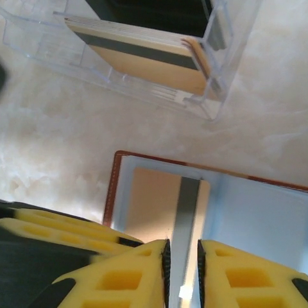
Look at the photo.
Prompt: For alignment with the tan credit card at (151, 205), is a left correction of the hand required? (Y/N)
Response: Y.

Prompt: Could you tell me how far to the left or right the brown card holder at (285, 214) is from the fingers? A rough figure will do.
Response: Right 2 inches.

